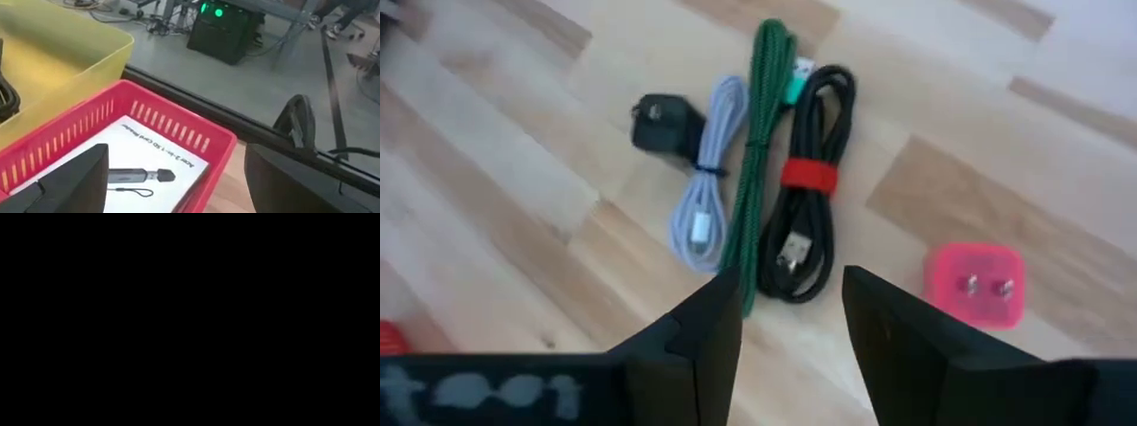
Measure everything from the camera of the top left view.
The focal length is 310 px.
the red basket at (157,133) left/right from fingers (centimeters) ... left 0.4
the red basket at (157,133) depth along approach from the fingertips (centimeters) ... 14.0
